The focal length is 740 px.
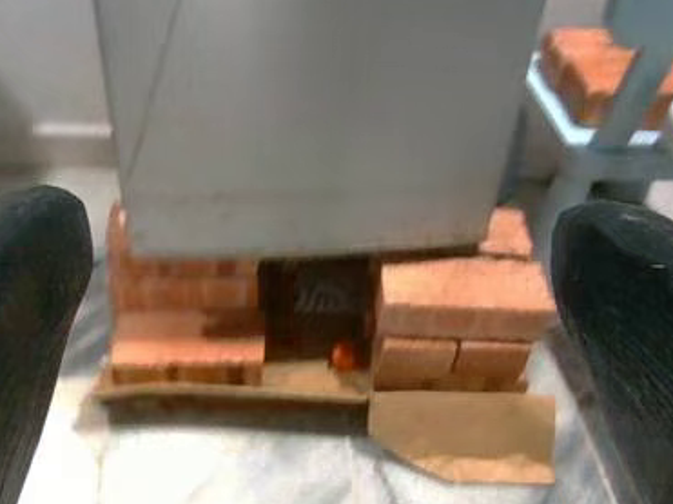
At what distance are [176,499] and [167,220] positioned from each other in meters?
0.338

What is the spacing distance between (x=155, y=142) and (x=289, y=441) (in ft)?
1.403

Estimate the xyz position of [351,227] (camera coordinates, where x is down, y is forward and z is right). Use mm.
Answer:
(-30, 887, 16)

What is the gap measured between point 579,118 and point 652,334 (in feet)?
3.305

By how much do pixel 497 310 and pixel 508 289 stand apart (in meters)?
0.035

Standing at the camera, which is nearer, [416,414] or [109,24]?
[109,24]

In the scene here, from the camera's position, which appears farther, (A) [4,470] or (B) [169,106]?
(B) [169,106]

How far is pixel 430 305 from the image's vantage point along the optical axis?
2.930ft

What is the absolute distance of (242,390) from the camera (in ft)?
3.036

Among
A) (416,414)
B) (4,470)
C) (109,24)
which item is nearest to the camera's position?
(4,470)

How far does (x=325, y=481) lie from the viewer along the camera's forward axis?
0.932m

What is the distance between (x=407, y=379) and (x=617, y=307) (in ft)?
2.940

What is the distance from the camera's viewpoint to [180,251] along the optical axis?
0.878m

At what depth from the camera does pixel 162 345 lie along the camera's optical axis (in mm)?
978

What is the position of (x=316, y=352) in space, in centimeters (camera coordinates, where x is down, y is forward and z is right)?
(14.1, 105.7, -3.0)

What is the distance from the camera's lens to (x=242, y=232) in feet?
2.851

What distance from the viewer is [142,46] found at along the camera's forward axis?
69.5 centimetres

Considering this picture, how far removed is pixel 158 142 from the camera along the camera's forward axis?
0.775 metres

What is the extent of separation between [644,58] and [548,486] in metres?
0.526

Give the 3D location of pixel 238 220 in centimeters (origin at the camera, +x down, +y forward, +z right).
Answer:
(-3.7, 85.6, -11.5)

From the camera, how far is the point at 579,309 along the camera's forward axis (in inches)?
3.89

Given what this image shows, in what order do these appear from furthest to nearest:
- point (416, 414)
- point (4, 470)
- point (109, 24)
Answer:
point (416, 414)
point (109, 24)
point (4, 470)

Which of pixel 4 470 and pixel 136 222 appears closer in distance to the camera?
pixel 4 470
